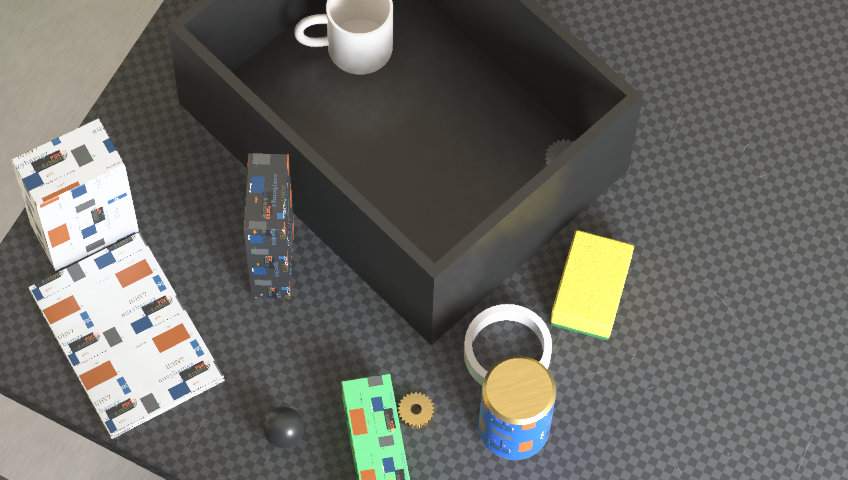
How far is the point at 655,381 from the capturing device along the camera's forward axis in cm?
256.1

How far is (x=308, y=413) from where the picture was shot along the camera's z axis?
2540mm

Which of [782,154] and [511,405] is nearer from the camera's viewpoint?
[511,405]

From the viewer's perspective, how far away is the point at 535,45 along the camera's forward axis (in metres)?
2.604

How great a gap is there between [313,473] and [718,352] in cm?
44.7

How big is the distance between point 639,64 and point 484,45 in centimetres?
17.5

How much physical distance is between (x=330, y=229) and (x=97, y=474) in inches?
28.70

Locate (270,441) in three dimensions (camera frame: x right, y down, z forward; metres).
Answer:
(-0.157, 0.207, 2.500)

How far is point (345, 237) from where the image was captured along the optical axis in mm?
2554

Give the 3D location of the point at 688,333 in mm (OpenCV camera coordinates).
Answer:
(280, 99, 2585)

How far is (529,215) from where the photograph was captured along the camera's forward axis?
98.82 inches

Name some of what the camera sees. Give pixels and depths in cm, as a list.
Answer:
- ball (283, 427): 248.9 cm

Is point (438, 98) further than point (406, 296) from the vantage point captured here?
Yes

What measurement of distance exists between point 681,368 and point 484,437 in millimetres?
228

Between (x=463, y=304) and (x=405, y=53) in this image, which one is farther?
(x=405, y=53)

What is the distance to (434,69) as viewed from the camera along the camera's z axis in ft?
8.903

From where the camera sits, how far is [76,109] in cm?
337.6

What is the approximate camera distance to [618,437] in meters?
2.534
